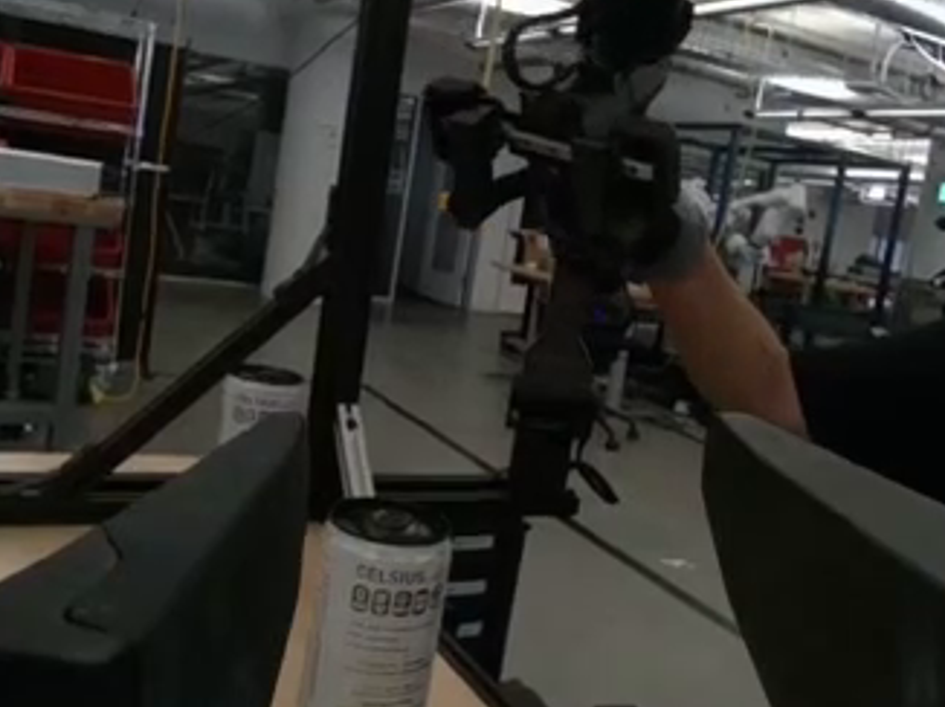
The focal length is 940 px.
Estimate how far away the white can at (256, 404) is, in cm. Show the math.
Real size ≈ 5.6 cm
Opposite edges: (224, 404), (305, 404)
Size in the image = 305 - 224 = 81 px
Distance = focal length × real size / size in the image = 940 × 5.6 / 81 = 65.0 cm
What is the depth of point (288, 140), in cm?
518.3
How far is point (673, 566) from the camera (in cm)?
329.4
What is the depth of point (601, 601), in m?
2.958
